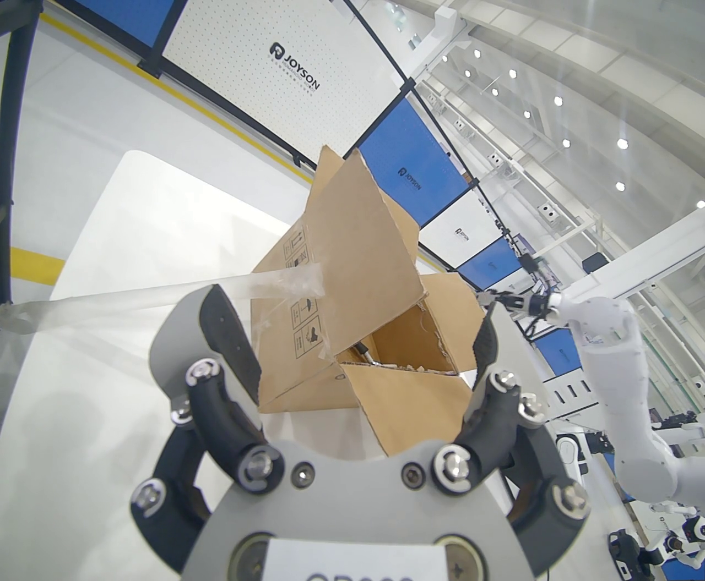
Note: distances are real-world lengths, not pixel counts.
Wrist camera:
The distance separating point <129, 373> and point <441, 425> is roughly 0.338 meters.
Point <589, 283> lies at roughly 4.846 meters from the camera.
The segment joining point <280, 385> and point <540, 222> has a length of 6.626 meters.
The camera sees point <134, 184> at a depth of 0.387 meters.
